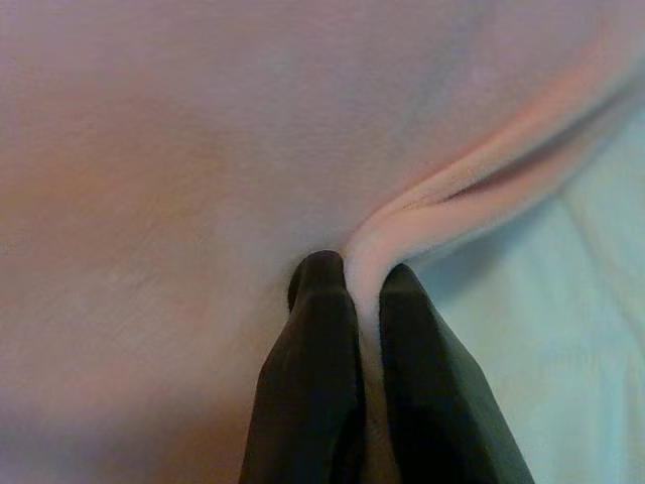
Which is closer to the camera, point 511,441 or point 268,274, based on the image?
point 511,441

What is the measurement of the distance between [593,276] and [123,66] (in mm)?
154

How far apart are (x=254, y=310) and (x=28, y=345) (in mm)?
45

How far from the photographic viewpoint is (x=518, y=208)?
0.344 feet

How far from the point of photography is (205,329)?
0.090 meters

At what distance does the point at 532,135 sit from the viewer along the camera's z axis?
0.092m

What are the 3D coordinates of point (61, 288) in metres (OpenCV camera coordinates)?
(-0.051, 0.010, 0.082)

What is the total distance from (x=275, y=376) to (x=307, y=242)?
0.111 ft

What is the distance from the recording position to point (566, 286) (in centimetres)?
14.2

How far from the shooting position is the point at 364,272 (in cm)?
7.9

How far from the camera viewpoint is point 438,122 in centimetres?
8.8

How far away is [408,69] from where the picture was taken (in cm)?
8.2

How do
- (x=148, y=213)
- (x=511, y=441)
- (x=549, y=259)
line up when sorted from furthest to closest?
(x=549, y=259)
(x=148, y=213)
(x=511, y=441)

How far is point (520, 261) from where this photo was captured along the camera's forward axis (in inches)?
5.15

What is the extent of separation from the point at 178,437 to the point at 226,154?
60 mm

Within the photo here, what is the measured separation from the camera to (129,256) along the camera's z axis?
8.3cm

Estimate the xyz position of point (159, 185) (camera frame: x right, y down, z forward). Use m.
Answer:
(-0.031, -0.010, 0.081)

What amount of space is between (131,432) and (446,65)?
0.327 feet

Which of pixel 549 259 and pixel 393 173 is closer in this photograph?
pixel 393 173

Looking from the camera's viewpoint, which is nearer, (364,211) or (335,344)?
(335,344)

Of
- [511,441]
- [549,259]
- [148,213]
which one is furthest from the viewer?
[549,259]

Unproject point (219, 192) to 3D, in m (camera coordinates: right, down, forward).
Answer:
(-0.020, -0.009, 0.084)

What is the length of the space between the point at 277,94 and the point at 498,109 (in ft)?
0.157
